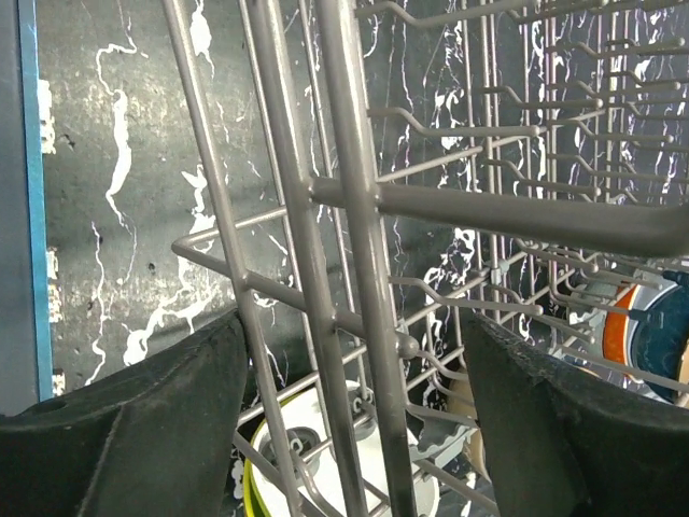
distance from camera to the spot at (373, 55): 0.298 meters.
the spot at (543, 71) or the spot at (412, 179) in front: The spot at (412, 179).
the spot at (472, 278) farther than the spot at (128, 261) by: 0.156 meters.
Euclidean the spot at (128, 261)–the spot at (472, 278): 0.270 meters.
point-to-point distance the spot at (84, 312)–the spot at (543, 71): 0.391 meters.
